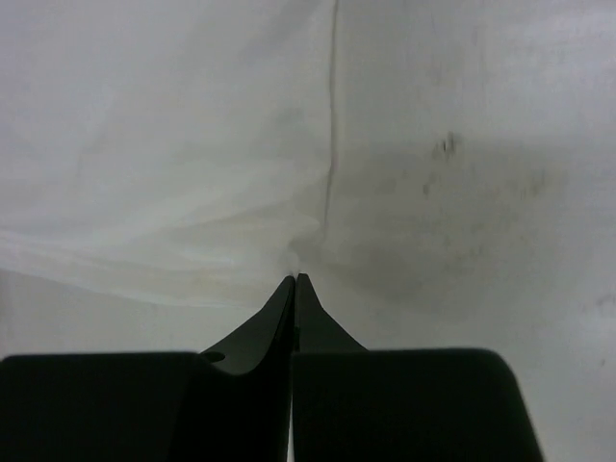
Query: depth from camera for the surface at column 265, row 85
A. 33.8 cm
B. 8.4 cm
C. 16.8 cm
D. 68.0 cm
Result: C.
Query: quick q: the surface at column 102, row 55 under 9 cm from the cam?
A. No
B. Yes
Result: A.
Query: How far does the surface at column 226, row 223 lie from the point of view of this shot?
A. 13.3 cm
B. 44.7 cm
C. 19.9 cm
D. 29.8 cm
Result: C.
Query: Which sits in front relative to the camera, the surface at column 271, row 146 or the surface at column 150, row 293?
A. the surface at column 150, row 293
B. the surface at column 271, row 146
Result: B.
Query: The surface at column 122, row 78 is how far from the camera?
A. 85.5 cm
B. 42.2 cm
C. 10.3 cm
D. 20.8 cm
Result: D.
